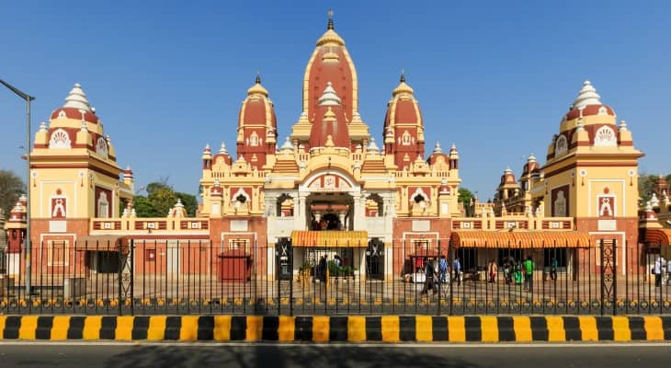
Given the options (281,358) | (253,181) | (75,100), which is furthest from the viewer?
(253,181)

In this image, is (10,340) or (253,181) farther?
(253,181)

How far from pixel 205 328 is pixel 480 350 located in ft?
17.6

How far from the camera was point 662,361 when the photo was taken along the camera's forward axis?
9.24m

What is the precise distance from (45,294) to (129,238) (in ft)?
28.4

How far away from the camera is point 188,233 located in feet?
88.9

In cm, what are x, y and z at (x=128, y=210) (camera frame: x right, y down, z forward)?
(-1107, 140, 2869)

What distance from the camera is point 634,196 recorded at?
26094mm

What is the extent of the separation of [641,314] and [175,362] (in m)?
10.2

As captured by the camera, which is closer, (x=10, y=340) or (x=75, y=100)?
(x=10, y=340)

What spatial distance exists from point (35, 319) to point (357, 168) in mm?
16866

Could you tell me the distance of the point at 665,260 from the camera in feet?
76.9

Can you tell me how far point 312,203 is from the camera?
33.3 metres

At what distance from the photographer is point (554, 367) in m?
8.83

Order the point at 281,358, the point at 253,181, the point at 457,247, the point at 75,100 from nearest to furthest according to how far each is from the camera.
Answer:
the point at 281,358 < the point at 457,247 < the point at 75,100 < the point at 253,181

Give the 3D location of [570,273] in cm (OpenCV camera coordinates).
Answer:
(1130, 431, 2586)

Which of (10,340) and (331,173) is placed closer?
(10,340)

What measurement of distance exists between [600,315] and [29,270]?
1630 centimetres

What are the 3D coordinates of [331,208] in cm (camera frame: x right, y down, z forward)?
(-29, 169, 3722)

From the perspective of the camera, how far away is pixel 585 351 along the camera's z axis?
9.90 metres

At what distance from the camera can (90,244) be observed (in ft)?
85.1

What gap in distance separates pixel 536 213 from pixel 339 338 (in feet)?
65.5

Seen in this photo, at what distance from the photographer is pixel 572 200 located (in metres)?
26.9
